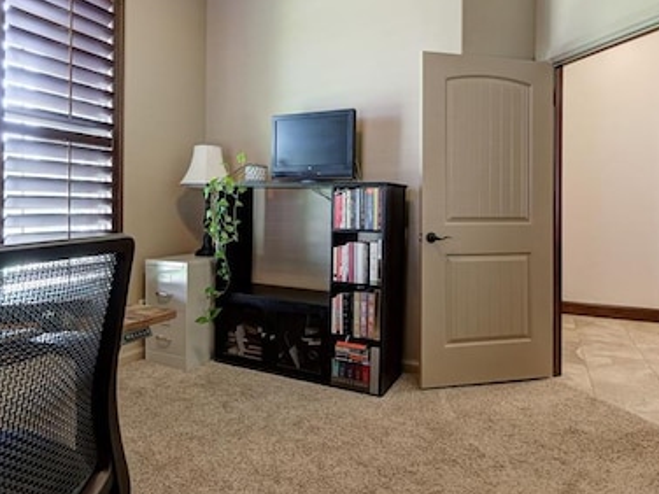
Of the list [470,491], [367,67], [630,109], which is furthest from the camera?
[630,109]

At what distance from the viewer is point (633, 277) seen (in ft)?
14.5

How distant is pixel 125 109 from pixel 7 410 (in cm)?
267

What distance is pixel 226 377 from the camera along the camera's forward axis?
115 inches

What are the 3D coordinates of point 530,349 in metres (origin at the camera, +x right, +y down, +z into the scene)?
(1.22, 0.61, 2.91)

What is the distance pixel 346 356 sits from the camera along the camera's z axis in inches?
110

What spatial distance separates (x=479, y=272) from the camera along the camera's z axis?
281 centimetres

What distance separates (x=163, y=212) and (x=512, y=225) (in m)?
2.39

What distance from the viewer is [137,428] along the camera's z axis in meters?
2.25

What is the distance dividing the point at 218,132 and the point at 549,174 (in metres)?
2.40

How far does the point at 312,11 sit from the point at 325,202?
4.54 feet

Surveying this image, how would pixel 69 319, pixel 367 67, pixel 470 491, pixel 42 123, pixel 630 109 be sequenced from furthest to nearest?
pixel 630 109, pixel 367 67, pixel 42 123, pixel 470 491, pixel 69 319

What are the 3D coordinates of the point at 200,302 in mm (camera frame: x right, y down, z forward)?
(-863, 356, 3110)

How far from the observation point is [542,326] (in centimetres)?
291

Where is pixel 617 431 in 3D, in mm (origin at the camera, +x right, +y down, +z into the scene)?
(1359, 864, 2299)

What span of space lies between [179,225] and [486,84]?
2368 millimetres

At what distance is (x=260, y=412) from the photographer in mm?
2462

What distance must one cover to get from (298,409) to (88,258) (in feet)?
6.26

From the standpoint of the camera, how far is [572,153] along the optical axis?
4.61 metres

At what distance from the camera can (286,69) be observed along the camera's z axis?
333 cm

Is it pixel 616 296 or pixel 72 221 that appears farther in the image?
pixel 616 296

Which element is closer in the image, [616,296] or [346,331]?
[346,331]
